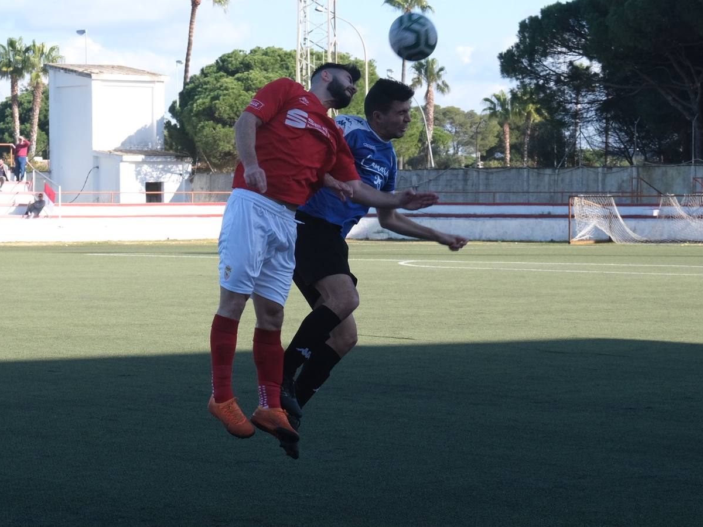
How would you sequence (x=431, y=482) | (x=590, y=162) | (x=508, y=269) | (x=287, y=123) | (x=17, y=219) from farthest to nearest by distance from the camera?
(x=590, y=162) > (x=17, y=219) > (x=508, y=269) > (x=287, y=123) > (x=431, y=482)

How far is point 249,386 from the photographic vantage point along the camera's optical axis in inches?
305

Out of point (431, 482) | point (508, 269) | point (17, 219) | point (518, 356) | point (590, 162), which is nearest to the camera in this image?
point (431, 482)

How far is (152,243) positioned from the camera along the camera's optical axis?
3814 cm

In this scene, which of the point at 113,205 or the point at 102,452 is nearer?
the point at 102,452

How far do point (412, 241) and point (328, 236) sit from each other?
31.5 metres

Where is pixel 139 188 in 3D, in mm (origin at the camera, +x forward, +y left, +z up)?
(62886, 11517, 4062)

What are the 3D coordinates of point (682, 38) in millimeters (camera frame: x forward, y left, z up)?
(45785, -13071, 8888)

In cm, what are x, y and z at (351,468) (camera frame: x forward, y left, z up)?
(529, 0, -94)

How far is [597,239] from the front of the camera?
3599 centimetres

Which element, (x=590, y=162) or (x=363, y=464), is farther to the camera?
(x=590, y=162)

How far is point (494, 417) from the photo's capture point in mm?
6623

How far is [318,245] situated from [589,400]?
2.04 meters

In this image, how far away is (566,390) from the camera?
7647 mm

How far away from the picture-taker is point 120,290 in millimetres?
16710

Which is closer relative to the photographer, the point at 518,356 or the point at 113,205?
the point at 518,356

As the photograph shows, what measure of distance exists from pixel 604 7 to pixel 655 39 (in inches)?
144

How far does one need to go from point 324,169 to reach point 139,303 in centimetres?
883

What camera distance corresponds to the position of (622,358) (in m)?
9.31

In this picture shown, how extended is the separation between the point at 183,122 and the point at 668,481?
6517 cm

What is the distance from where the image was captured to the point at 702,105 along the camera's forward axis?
47701mm

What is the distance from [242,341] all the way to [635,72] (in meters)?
41.5

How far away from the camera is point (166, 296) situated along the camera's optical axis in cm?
1562
